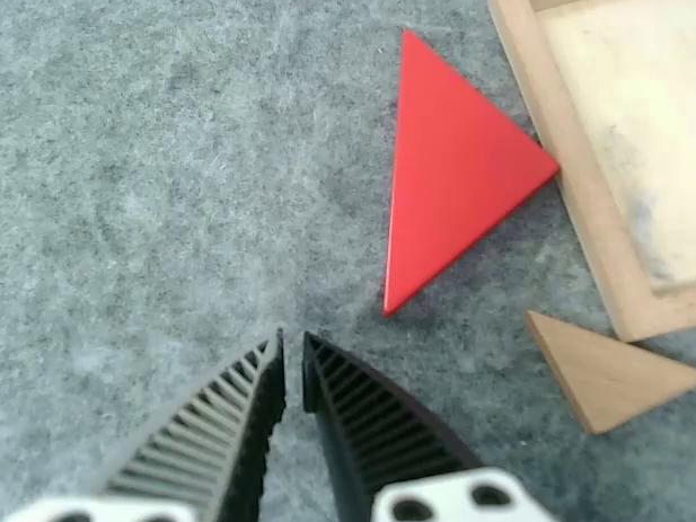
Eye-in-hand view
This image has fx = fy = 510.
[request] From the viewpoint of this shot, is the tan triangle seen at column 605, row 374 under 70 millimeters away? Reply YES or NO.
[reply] NO
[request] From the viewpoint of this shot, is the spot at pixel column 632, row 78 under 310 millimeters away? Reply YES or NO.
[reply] YES
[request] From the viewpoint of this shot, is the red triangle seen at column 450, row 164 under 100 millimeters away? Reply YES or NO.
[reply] NO
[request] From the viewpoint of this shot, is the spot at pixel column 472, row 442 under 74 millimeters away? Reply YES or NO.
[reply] NO
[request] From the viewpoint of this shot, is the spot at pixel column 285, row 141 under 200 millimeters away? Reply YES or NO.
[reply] YES
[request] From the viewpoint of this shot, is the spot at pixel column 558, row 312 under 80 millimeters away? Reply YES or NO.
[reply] NO
